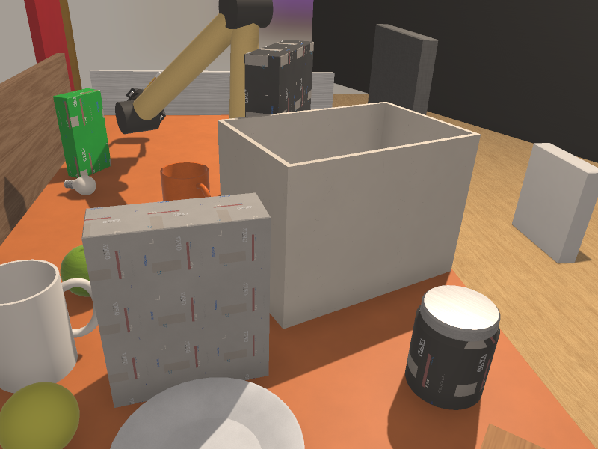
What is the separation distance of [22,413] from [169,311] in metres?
0.145

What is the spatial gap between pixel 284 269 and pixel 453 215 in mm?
279

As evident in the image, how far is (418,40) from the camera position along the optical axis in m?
1.821

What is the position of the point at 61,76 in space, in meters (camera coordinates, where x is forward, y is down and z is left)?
(1.353, -0.414, 0.666)

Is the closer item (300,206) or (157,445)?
(157,445)

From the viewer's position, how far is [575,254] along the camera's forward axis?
2.210 meters

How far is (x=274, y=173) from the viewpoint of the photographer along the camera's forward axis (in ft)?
1.792

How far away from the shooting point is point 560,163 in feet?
7.126

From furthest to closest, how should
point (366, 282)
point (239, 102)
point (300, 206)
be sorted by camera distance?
1. point (239, 102)
2. point (366, 282)
3. point (300, 206)

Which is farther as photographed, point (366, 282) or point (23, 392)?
point (366, 282)

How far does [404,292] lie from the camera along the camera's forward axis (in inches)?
27.56

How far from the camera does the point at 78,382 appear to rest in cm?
52.5

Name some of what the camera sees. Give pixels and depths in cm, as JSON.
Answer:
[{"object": "jar", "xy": [452, 346], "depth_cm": 46.9}, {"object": "box", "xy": [83, 132], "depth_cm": 100.0}, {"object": "ball", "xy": [39, 417], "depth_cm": 41.2}]

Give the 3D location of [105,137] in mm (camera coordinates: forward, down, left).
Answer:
(1061, -192, 425)

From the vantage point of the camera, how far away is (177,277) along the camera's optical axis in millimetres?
449

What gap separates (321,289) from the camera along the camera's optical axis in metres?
0.623

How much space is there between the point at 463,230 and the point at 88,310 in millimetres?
2169

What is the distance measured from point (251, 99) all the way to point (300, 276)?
0.938 feet
